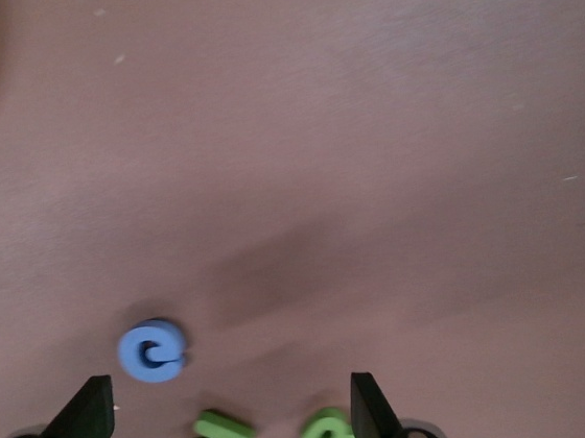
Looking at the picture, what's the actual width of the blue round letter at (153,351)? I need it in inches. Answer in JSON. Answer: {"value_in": 1.3}
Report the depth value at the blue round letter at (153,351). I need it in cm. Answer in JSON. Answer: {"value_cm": 20.0}
